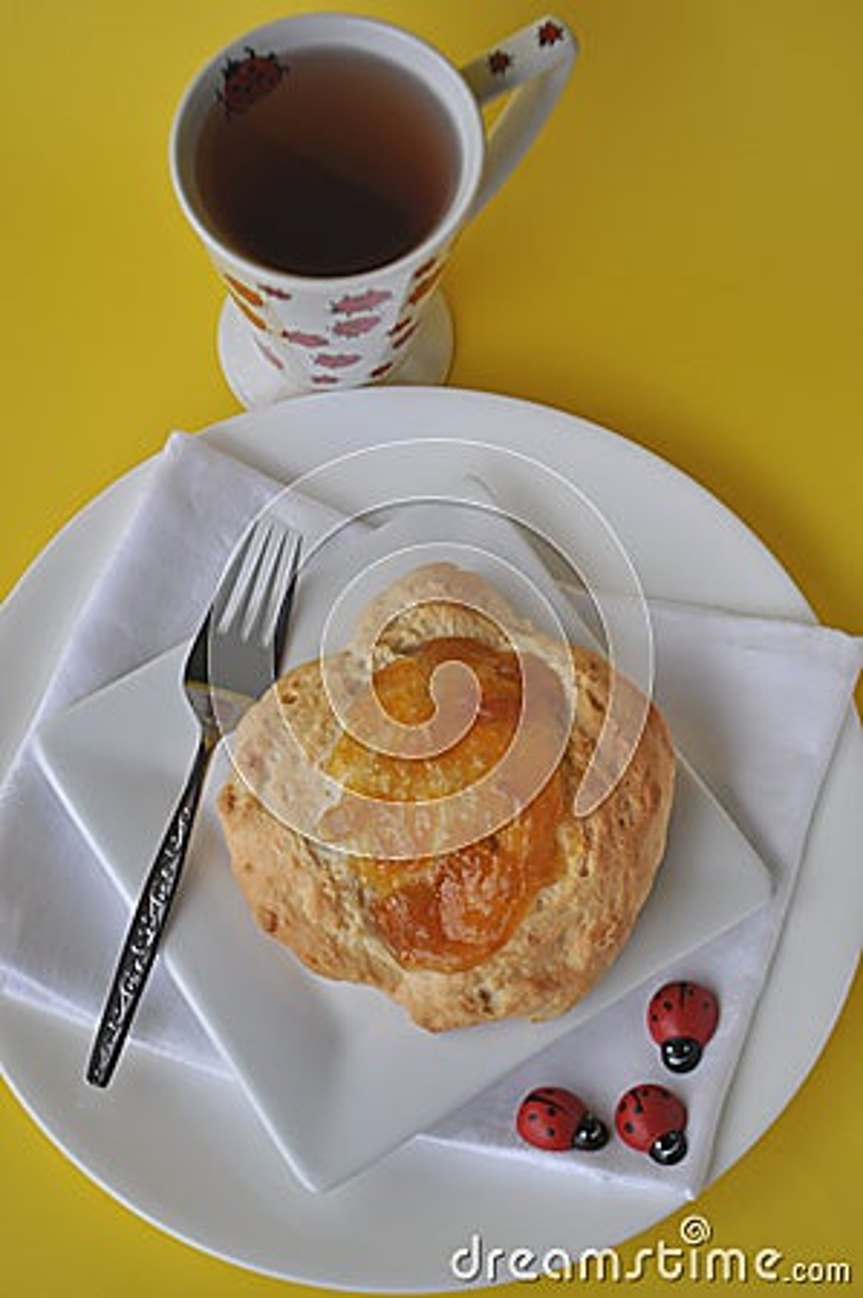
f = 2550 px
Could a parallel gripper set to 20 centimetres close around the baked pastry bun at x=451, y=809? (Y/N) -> Y
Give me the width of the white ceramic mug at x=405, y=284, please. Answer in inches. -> about 3.0 inches
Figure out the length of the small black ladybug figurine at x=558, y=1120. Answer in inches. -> about 0.9 inches
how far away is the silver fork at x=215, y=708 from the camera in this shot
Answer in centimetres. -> about 63.3 centimetres
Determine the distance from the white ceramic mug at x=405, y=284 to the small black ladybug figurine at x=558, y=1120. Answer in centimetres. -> about 20.8 centimetres
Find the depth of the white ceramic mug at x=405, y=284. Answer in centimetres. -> about 63.1 centimetres
